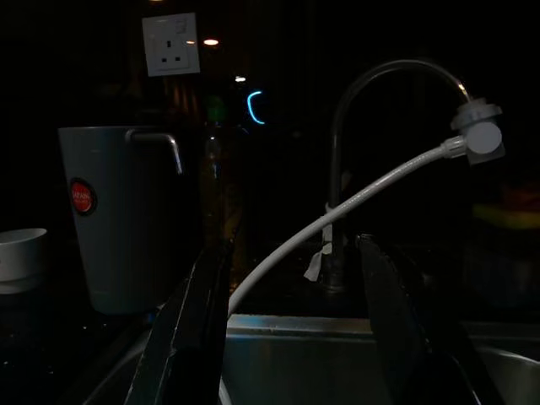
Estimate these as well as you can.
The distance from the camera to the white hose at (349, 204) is 36 cm.
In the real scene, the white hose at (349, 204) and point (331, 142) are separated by 12 cm, point to point.
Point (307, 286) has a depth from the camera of 51 cm.
